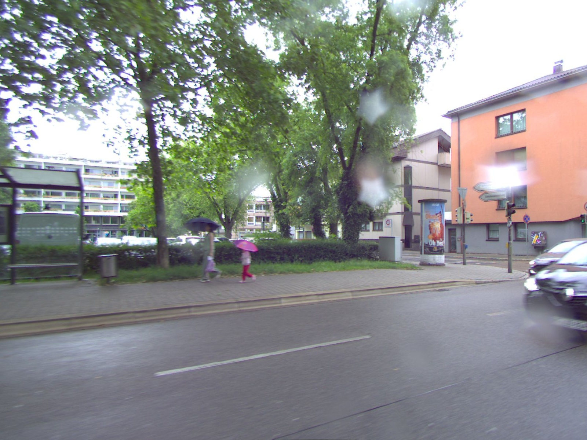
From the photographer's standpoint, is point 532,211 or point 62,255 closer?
point 62,255

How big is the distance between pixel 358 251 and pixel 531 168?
16.9 metres

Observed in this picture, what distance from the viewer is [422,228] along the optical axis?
1779 centimetres

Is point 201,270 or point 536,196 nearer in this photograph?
point 201,270

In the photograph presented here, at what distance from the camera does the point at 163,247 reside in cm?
1230

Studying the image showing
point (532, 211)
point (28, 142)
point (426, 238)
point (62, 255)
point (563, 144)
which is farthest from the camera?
point (532, 211)

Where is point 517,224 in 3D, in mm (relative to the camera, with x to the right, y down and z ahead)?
(17274, 318, 26609)

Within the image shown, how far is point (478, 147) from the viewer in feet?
95.0

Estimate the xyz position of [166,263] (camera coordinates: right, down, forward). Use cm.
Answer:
(-418, 140, 1227)

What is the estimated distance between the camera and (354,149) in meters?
16.8

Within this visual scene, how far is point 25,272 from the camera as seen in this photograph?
11.7 m

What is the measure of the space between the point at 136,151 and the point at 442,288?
11.8 m

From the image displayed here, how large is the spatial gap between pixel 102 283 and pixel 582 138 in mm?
27909

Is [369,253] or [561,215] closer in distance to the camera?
[369,253]

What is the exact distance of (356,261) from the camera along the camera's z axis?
1445cm

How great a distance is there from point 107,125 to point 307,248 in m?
9.06

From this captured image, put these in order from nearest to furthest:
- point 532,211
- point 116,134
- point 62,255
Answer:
point 62,255, point 116,134, point 532,211

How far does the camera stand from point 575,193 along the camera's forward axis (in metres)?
22.8

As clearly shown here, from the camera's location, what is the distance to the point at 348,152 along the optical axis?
16.6m

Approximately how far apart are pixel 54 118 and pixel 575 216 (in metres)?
26.4

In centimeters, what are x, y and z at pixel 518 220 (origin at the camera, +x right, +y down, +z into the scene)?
(1729, 2, 2660)

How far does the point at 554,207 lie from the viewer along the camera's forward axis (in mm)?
23885

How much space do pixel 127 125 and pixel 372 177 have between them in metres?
10.8
